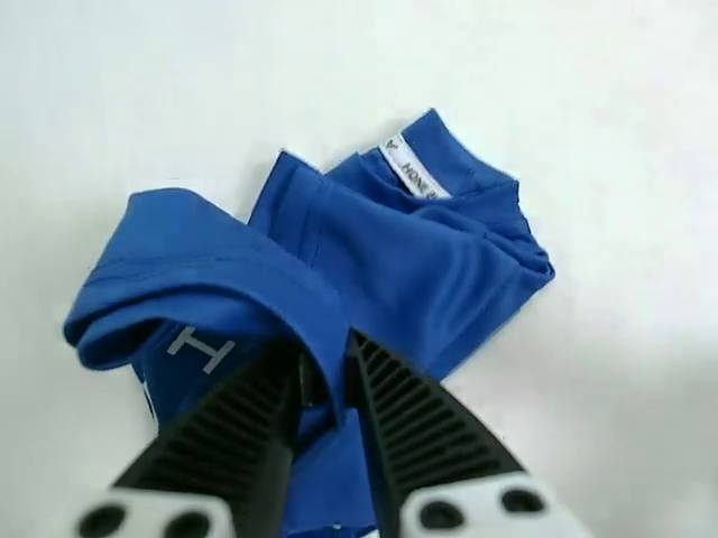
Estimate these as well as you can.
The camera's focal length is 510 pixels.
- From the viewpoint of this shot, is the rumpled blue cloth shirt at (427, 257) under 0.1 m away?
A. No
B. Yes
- A
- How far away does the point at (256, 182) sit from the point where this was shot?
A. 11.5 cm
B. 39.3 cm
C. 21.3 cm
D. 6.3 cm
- C
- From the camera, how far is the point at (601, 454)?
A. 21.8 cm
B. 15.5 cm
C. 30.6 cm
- A
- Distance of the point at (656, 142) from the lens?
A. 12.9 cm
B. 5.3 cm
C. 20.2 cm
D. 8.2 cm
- C
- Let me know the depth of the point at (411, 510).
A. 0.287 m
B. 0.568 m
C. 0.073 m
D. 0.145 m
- C
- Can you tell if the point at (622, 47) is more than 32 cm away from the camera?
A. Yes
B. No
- B
